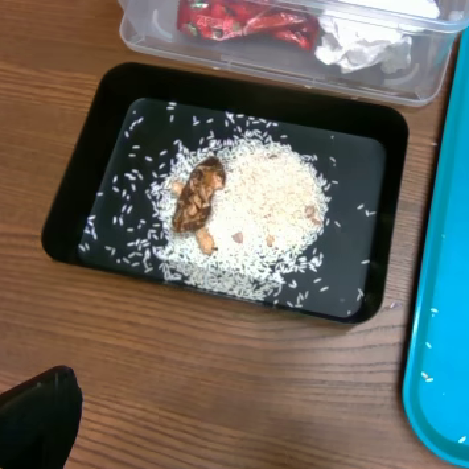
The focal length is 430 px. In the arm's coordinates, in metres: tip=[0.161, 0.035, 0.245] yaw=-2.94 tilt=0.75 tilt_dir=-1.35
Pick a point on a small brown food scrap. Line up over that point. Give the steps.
Small brown food scrap: pixel (208, 179)
Spot straight below the gripper: (289, 376)
Error right in the image ~ -0.070 m
Error up in the image ~ 0.160 m
Image right, in the arm's axes = (cos(yaw), sin(yaw)) = (cos(-2.94), sin(-2.94)) = (-0.980, -0.200)
Image up, in the arm's axes = (-sin(yaw), cos(yaw)) = (0.200, -0.980)
Move = error right * image right + error up * image up = -0.070 * (-0.980, -0.200) + 0.160 * (0.200, -0.980) = (0.101, -0.143) m
New position = tip + move = (0.161, 0.035) + (0.101, -0.143) = (0.262, -0.108) m
Length of the move = sqrt(0.101**2 + (-0.143)**2) = 0.175 m
Lined up before the move (within 0.02 m)? 0.175 >= 0.02, so no
